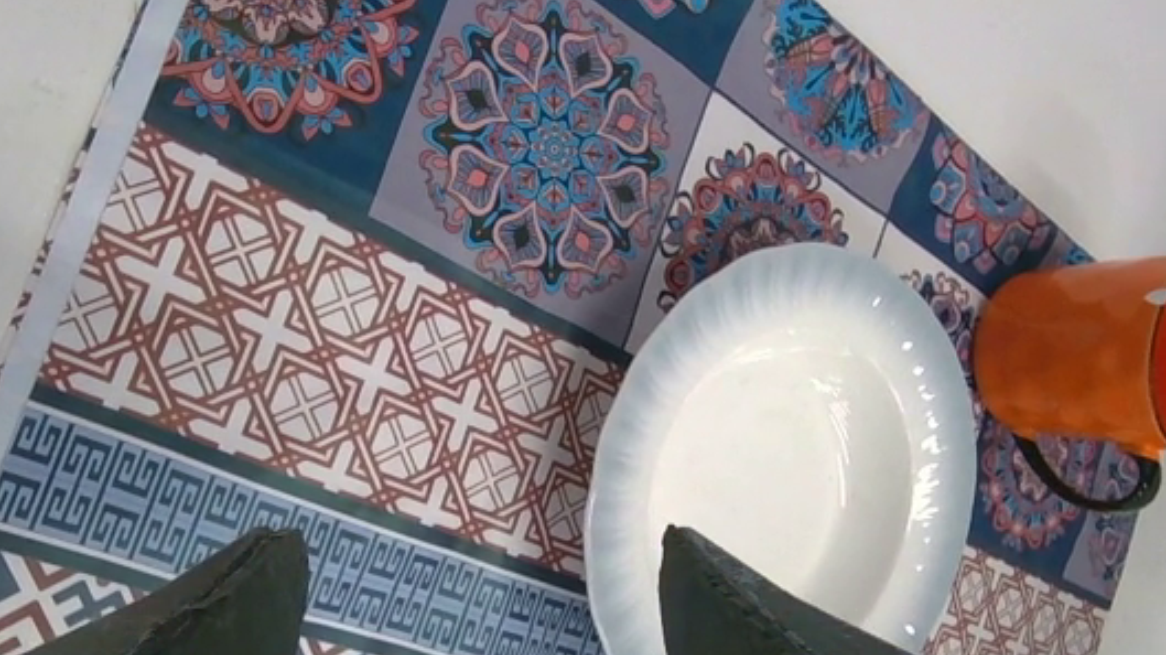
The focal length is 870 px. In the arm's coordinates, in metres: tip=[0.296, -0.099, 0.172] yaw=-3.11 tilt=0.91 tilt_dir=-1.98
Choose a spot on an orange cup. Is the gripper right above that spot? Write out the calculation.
Orange cup: at (1076, 342)
Going straight down, the gripper lands at: (255, 461)
Offset right in the image ≈ 0.360 m
Offset up in the image ≈ 0.045 m
Image right, in the arm's axes = (cos(yaw), sin(yaw)) = (cos(-3.11), sin(-3.11)) = (-1.000, -0.032)
Image up, in the arm's axes = (-sin(yaw), cos(yaw)) = (0.032, -1.000)
Move = offset right · image right + offset up · image up = 0.360 · (-1.000, -0.032) + 0.045 · (0.032, -1.000) = (-0.359, -0.057) m
New position = tip + move = (0.296, -0.099) + (-0.359, -0.057) = (-0.063, -0.156) m
Length of the move = √((-0.359)² + (-0.057)²) = 0.363 m
Lined up (within 0.02 m)? 0.363 ≥ 0.02, so no
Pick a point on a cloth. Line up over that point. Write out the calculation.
Cloth: at (448, 140)
Going straight down, the gripper lands at: (255, 461)
Offset right in the image ≈ 0.067 m
Offset up in the image ≈ 0.110 m
Image right, in the arm's axes = (cos(yaw), sin(yaw)) = (cos(-3.11), sin(-3.11)) = (-1.000, -0.032)
Image up, in the arm's axes = (-sin(yaw), cos(yaw)) = (0.032, -1.000)
Move = offset right · image right + offset up · image up = 0.067 · (-1.000, -0.032) + 0.110 · (0.032, -1.000) = (-0.063, -0.112) m
New position = tip + move = (0.296, -0.099) + (-0.063, -0.112) = (0.233, -0.211) m
Length of the move = √((-0.063)² + (-0.112)²) = 0.129 m
Already lined up (within 0.02 m)? 0.129 ≥ 0.02, so no
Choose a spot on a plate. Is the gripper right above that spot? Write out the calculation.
Plate: at (792, 422)
Going straight down, the gripper lands at: (255, 461)
Offset right in the image ≈ 0.227 m
Offset up in the image ≈ 0.008 m
Image right, in the arm's axes = (cos(yaw), sin(yaw)) = (cos(-3.11), sin(-3.11)) = (-1.000, -0.032)
Image up, in the arm's axes = (-sin(yaw), cos(yaw)) = (0.032, -1.000)
Move = offset right · image right + offset up · image up = 0.227 · (-1.000, -0.032) + 0.008 · (0.032, -1.000) = (-0.227, -0.015) m
New position = tip + move = (0.296, -0.099) + (-0.227, -0.015) = (0.069, -0.114) m
Length of the move = √((-0.227)² + (-0.015)²) = 0.227 m
Lined up (within 0.02 m)? 0.227 ≥ 0.02, so no
